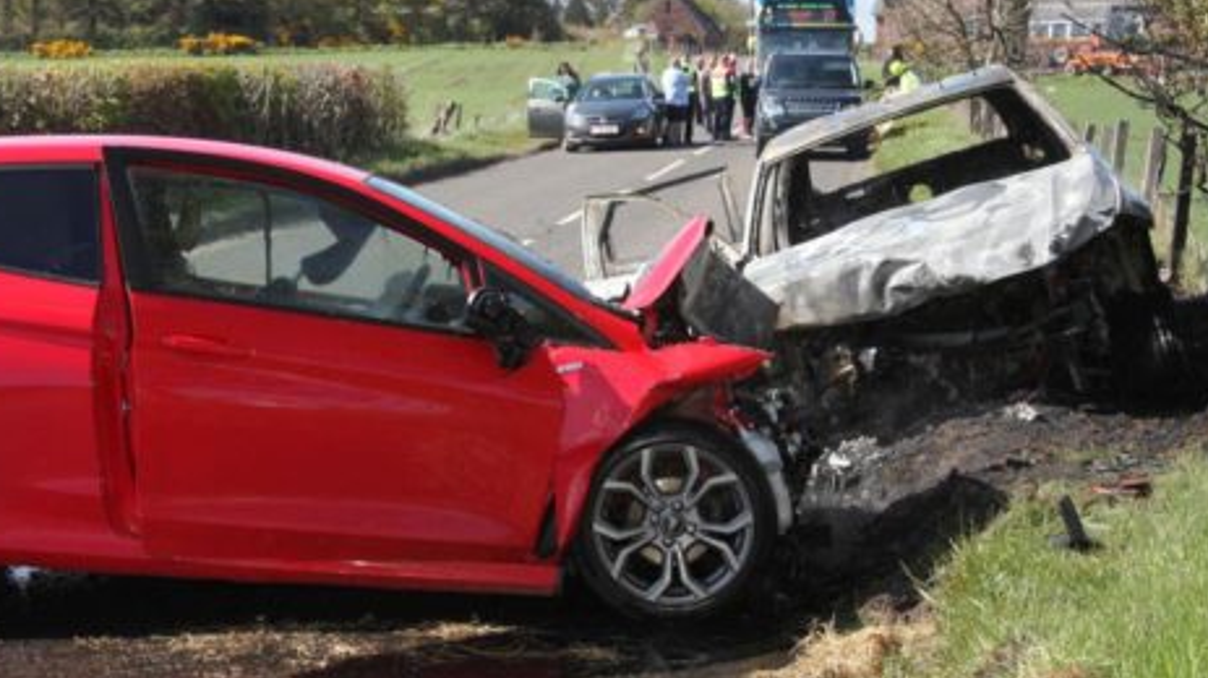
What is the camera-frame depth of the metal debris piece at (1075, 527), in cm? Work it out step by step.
Edges: (1059, 496), (1092, 551)
Actual size parallel to the image plane ~ 20.9 cm
Apparent size = sqrt((1092 - 1059)**2 + (551 - 496)**2) = 64 px
Focal length ~ 1600 px
Distance = focal length * actual size / apparent size = 1600 * 20.9 / 64 = 522.5 cm
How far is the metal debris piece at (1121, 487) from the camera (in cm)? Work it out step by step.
Edges: (1090, 486), (1152, 487)
Actual size parallel to the image plane ~ 22.7 cm
Apparent size = sqrt((1152 - 1090)**2 + (487 - 486)**2) = 62 px
Distance = focal length * actual size / apparent size = 1600 * 22.7 / 62 = 585.8 cm
